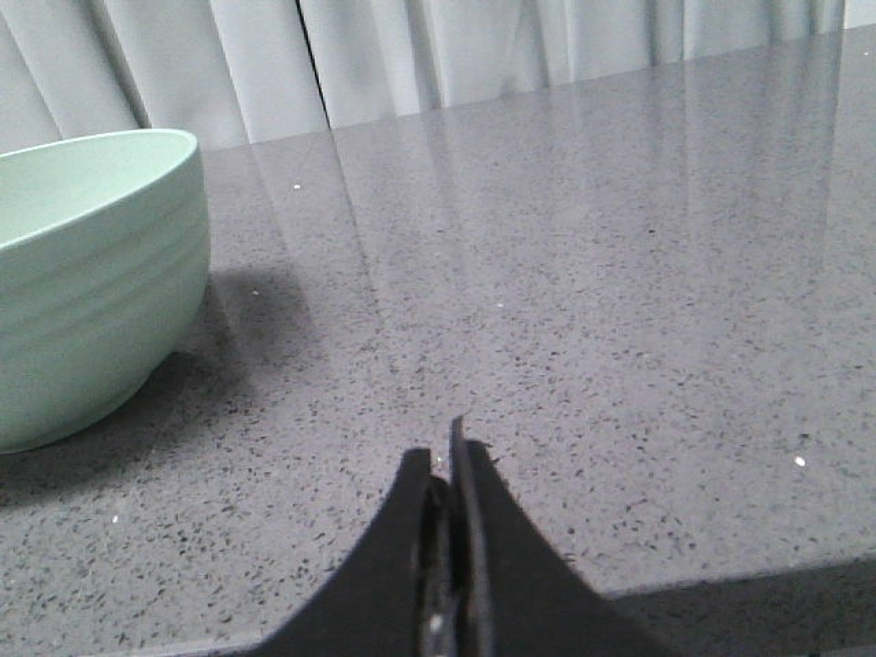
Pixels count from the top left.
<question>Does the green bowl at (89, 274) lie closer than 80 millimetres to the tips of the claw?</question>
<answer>No.</answer>
